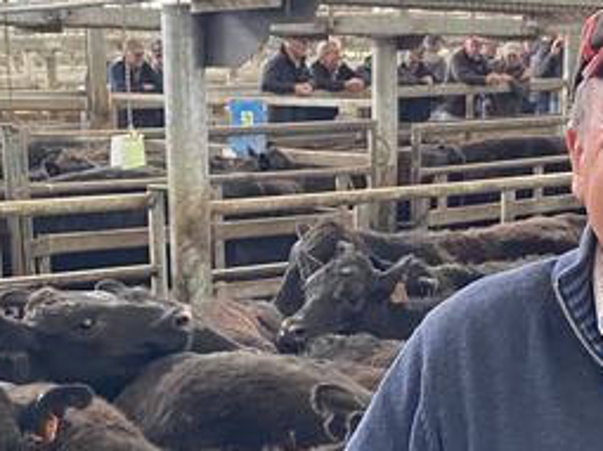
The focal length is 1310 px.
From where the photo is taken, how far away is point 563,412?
4.73 feet

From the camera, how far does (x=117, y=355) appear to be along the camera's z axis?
5.83m

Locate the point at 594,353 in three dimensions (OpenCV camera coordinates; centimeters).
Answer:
(33, 14, 147)

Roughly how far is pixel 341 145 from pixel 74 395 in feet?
32.3

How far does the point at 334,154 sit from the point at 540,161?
1.80 m

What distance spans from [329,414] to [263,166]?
6.18 meters

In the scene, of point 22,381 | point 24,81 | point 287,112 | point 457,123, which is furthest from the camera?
point 24,81

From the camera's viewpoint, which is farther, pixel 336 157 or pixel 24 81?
pixel 24 81

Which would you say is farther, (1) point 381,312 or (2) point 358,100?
(2) point 358,100

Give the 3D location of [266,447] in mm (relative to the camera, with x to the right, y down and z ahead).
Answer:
(-142, 887, 5209)

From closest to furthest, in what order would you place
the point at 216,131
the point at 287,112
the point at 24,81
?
the point at 216,131
the point at 287,112
the point at 24,81

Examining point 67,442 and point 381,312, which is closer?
point 67,442

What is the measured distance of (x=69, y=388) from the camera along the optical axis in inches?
181

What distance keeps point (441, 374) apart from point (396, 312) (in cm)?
566

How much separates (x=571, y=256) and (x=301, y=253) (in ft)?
20.5

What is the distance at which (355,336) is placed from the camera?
672cm

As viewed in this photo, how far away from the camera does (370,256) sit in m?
7.73

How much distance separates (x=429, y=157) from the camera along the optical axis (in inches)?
457

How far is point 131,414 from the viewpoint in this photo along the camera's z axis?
18.6 ft

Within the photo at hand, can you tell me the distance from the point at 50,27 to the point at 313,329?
2.87m

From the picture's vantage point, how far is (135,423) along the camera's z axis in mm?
5555

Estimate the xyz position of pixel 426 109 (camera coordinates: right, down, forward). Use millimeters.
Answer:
(1494, -1376, 15691)

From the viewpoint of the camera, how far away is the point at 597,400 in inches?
56.9
